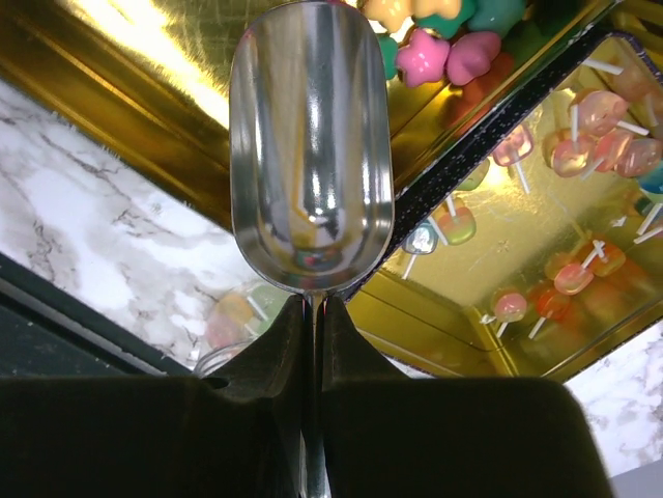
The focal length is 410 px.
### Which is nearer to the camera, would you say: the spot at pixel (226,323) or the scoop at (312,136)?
scoop at (312,136)

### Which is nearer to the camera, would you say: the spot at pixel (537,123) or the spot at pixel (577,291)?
spot at pixel (537,123)

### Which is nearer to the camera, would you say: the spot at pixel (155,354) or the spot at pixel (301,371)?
spot at pixel (301,371)

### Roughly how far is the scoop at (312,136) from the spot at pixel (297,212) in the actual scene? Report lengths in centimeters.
2.8

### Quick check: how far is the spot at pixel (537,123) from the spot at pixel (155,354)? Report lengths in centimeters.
27.8

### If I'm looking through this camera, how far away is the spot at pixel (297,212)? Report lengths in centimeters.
14.7

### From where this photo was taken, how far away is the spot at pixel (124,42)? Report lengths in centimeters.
16.6

